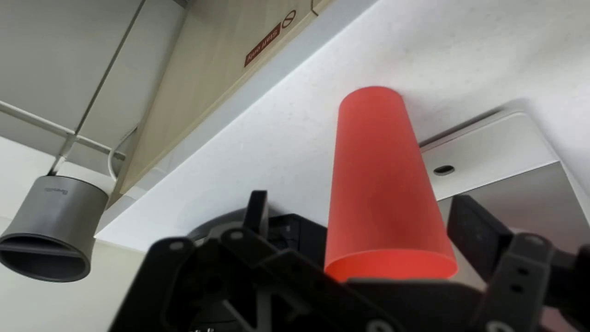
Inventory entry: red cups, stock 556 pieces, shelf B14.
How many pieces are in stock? 556 pieces
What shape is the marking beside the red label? Circle
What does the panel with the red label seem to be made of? It seems to be made of wood.
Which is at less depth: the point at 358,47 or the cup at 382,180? The cup at 382,180.
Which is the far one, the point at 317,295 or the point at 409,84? The point at 409,84.
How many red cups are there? There is one red cup.
